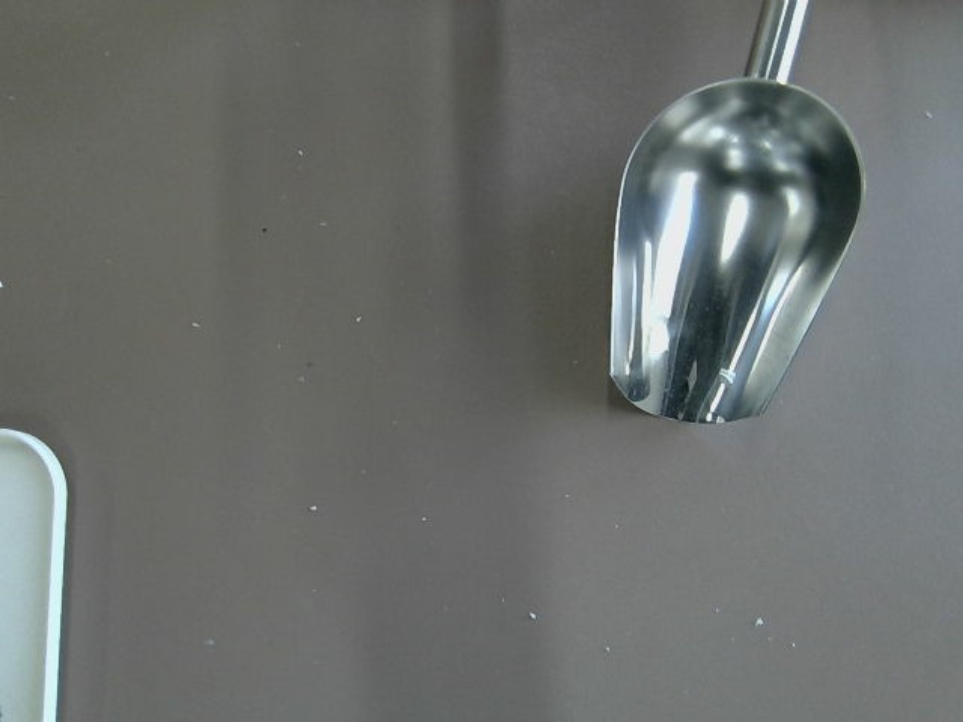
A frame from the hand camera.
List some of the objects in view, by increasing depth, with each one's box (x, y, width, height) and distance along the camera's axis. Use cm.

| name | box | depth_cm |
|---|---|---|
| metal scoop | [611, 0, 253, 423] | 30.7 |
| white plastic tray | [0, 429, 66, 293] | 35.8 |

